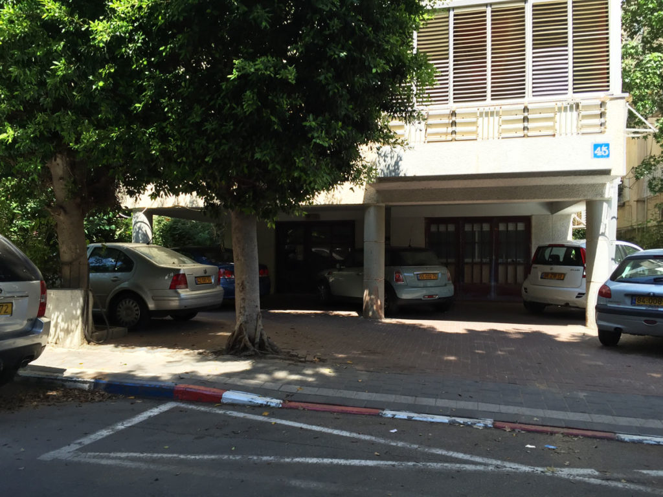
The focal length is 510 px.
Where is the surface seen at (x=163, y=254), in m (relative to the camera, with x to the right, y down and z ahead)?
(-3.16, 0.12, 9.57)

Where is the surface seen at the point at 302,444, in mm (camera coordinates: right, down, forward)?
(-248, 1657, 4289)

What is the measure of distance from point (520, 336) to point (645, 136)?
28.6 feet

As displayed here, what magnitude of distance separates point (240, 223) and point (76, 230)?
112 inches

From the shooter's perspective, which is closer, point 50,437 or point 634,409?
point 50,437

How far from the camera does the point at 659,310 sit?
715 cm

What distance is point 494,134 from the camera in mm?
9469

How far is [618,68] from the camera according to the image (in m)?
9.23

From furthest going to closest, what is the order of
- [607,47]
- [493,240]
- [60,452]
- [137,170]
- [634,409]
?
[493,240] > [607,47] > [137,170] > [634,409] > [60,452]

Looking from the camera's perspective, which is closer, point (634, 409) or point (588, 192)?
point (634, 409)

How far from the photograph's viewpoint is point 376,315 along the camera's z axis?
10648 millimetres

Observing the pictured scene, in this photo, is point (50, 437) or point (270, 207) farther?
point (270, 207)

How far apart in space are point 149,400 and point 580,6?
994 cm

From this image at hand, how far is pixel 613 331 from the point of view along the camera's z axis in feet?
25.5

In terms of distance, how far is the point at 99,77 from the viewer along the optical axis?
5.85 m

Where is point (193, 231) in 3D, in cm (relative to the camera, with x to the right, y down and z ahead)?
(-437, -54, 1608)

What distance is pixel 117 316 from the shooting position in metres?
9.22

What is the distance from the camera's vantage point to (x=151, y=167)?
6336 millimetres

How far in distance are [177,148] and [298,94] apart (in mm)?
1527

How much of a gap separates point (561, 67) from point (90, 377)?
31.0 feet

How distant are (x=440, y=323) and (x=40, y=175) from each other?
7594 millimetres

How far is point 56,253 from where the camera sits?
8961 mm

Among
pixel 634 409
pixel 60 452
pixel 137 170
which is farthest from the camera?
pixel 137 170
